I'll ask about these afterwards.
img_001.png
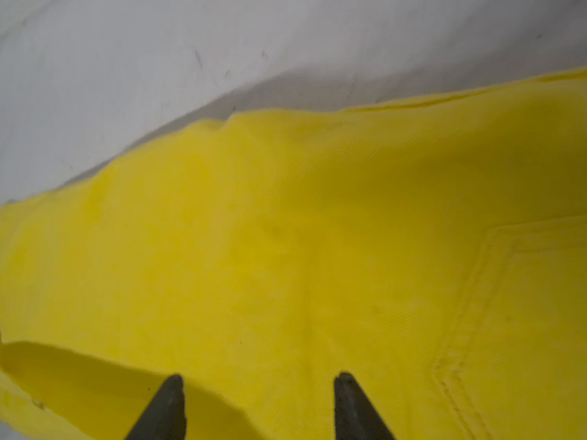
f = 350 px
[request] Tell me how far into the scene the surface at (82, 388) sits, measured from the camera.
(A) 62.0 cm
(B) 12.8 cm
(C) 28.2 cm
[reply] (C)
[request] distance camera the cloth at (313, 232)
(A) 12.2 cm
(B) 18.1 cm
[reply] (B)
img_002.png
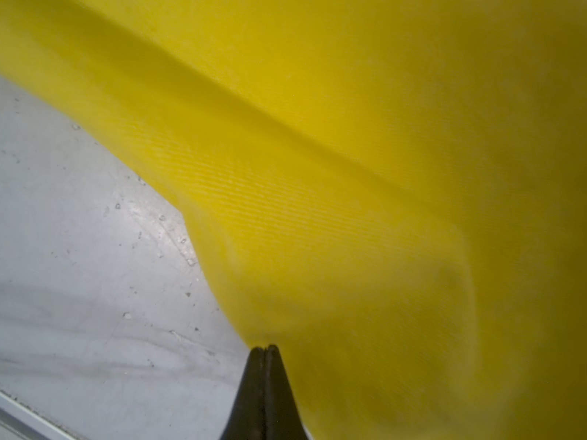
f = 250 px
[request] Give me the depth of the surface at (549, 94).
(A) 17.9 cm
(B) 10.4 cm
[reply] (B)
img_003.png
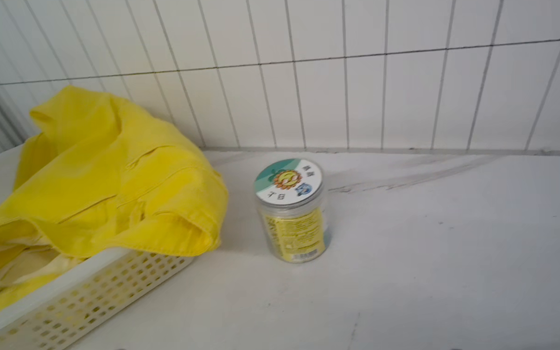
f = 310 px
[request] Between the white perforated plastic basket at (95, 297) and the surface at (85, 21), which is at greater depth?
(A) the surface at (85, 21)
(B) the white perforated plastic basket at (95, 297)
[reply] (A)
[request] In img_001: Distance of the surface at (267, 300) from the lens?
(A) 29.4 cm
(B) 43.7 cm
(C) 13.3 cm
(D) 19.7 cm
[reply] (D)
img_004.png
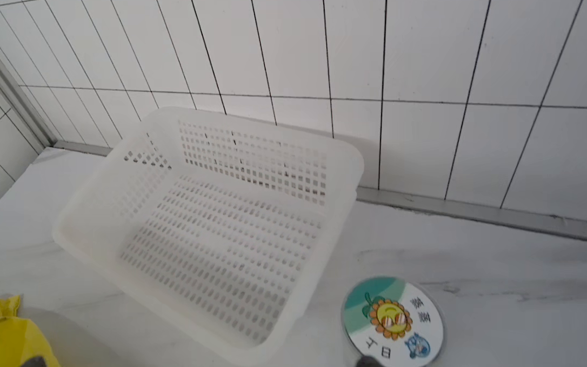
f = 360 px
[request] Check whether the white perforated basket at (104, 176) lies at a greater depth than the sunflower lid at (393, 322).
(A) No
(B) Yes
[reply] (B)
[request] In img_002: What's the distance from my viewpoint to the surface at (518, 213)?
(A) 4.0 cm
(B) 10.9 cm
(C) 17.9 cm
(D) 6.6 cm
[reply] (B)
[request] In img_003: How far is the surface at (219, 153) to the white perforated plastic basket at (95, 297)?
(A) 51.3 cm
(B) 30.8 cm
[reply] (B)
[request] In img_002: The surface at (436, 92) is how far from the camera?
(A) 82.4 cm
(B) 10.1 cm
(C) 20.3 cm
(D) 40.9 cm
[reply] (B)
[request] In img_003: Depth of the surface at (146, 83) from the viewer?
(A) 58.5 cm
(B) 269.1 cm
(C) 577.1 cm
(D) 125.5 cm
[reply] (A)
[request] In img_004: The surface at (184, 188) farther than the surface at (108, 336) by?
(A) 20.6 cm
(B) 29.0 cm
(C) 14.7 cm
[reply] (C)
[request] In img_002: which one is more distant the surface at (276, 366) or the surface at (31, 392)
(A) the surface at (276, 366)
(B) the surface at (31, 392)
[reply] (B)
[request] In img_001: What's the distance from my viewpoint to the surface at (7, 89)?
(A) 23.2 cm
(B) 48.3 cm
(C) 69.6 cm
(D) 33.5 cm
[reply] (D)
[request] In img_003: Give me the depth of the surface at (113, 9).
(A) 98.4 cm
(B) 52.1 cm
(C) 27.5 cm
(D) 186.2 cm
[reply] (B)
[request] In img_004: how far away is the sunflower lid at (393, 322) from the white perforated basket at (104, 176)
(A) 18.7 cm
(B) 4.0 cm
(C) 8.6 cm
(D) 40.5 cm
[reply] (D)
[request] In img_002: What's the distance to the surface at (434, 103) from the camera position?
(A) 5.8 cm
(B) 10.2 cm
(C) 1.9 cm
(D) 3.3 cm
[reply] (B)
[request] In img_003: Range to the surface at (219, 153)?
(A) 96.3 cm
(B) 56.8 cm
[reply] (B)
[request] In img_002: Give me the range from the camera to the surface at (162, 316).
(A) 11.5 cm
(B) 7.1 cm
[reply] (A)
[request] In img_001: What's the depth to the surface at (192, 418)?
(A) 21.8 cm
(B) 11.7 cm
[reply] (A)
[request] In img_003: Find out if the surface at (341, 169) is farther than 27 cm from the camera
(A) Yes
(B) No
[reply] (A)
